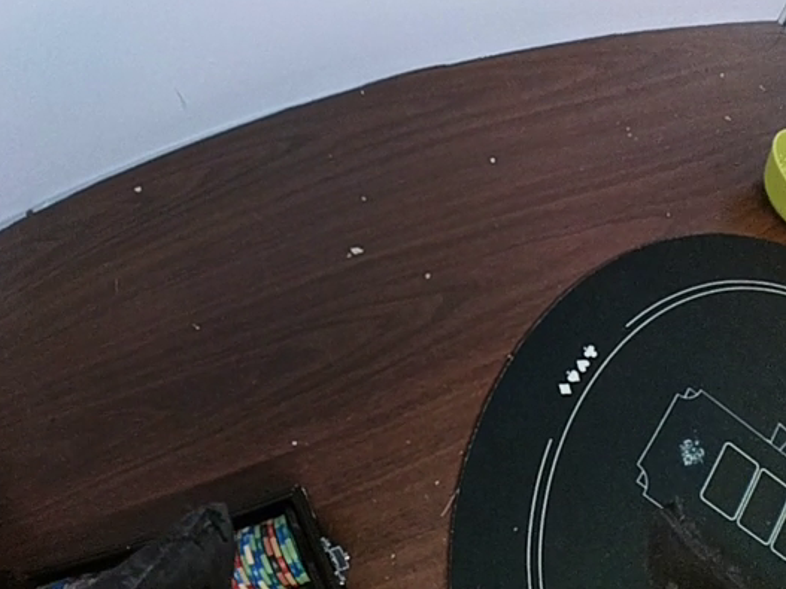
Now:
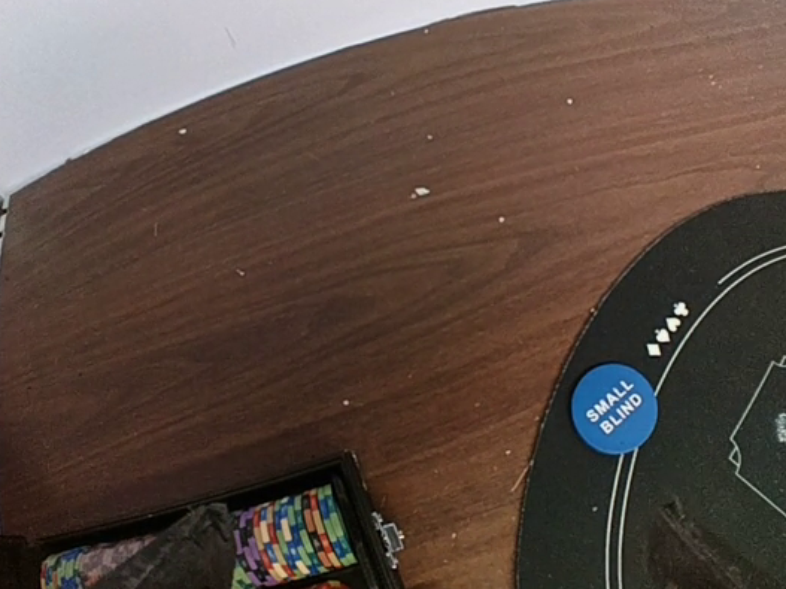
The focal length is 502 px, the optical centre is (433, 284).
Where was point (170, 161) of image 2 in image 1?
[128, 219]
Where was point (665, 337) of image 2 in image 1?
[576, 377]
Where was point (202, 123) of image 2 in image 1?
[155, 181]
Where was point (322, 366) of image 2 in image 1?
[273, 411]
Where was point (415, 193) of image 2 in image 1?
[350, 252]
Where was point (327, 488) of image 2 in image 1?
[281, 518]
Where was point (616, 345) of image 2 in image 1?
[531, 386]
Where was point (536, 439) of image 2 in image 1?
[460, 470]
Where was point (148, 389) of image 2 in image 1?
[117, 434]
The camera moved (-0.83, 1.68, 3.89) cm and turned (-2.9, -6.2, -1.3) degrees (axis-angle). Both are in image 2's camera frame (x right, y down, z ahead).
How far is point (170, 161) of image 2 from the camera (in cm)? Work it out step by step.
Same point in image 1: (128, 219)
Lens distortion: too large to triangulate
Depth ~ 35.2 cm
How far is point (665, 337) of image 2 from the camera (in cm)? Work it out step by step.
Same point in image 1: (576, 377)
Lens distortion: too large to triangulate
Depth ~ 26.6 cm
